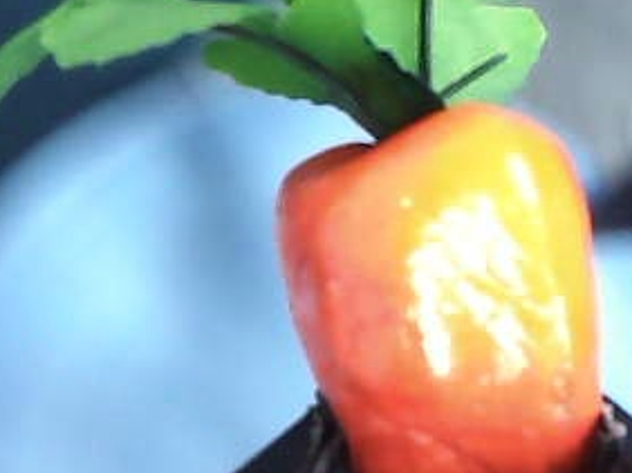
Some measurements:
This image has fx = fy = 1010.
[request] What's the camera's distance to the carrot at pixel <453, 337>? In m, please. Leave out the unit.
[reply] 0.108
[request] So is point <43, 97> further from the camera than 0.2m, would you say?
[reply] Yes
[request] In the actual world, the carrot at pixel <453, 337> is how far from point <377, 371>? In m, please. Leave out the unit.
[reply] 0.009
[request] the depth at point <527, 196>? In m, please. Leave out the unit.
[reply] 0.111
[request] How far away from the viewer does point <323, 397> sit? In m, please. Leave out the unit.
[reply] 0.126
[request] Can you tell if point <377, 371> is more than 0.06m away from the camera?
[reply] Yes
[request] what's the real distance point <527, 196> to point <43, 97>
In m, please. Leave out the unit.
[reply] 0.273
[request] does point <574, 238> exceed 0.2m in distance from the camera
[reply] No
